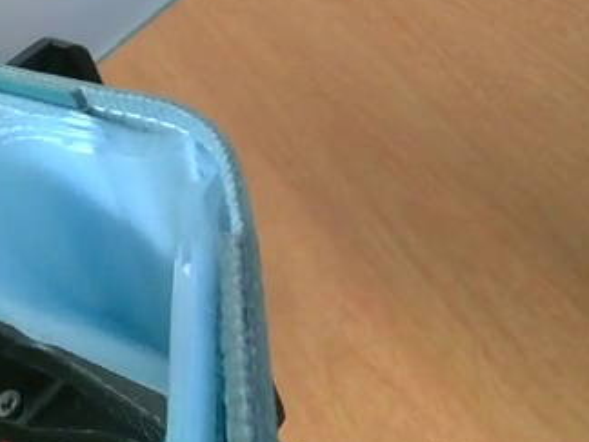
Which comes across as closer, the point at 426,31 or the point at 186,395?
the point at 186,395

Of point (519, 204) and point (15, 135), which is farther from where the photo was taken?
point (519, 204)

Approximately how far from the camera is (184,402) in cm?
7.6

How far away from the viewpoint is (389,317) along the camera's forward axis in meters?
0.413

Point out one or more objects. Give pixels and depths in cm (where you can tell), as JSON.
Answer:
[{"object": "light blue inner pocket", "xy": [57, 235], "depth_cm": 11.3}, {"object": "holder", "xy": [228, 344]}]

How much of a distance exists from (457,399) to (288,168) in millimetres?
192

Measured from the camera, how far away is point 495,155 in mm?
439

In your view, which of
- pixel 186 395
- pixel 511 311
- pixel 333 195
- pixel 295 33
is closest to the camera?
pixel 186 395

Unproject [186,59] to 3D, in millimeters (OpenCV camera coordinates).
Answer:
(-90, -133, 586)

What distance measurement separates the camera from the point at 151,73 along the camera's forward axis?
593mm

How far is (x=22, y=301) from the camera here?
0.115 meters

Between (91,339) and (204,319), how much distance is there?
39 mm

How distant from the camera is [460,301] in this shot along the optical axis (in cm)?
40.3

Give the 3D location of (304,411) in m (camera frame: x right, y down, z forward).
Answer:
(0.005, 0.107, 0.404)

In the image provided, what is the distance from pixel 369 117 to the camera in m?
0.486

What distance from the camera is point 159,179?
0.348 feet

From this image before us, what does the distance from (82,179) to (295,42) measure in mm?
457

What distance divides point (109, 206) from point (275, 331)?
1.092 ft
